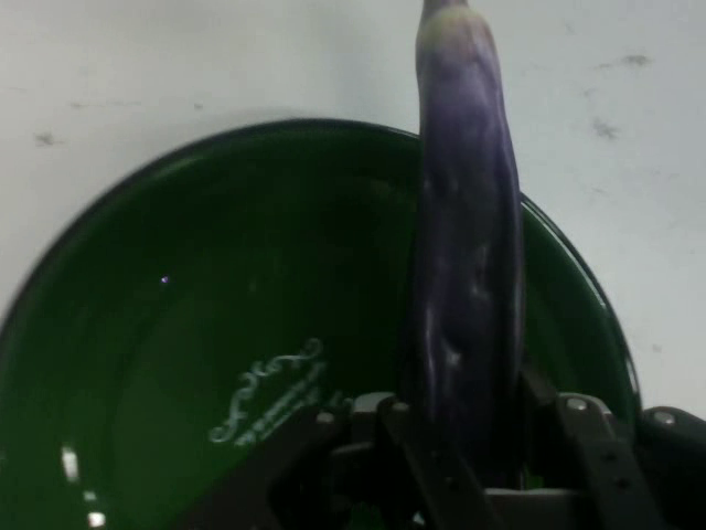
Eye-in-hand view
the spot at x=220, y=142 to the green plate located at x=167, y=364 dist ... 87 millimetres
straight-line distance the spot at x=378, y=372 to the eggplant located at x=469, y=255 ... 117 millimetres
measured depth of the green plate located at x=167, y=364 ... 257 millimetres
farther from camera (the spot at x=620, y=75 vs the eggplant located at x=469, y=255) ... The spot at x=620, y=75
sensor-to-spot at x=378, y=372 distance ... 265 millimetres
